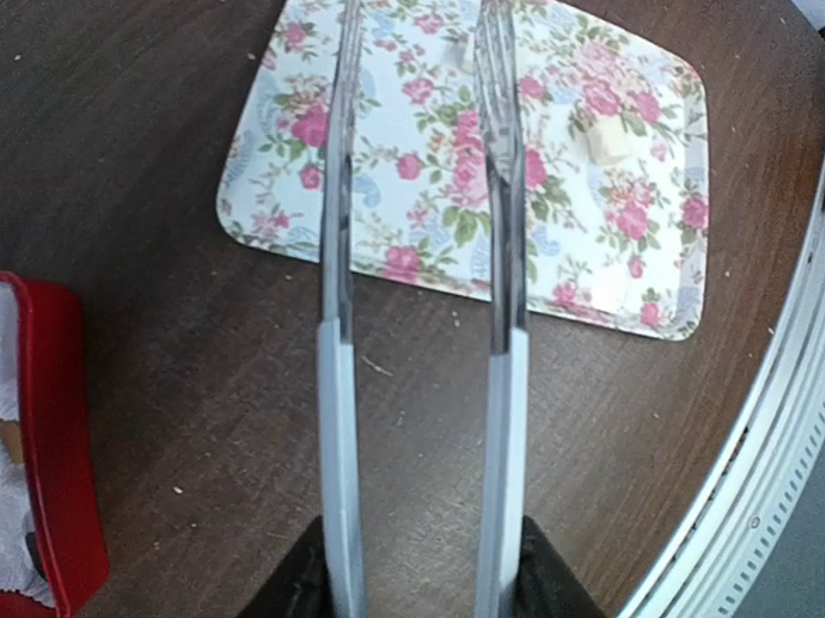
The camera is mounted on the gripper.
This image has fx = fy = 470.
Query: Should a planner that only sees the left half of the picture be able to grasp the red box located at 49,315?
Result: yes
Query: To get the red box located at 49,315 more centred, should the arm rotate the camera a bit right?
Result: no
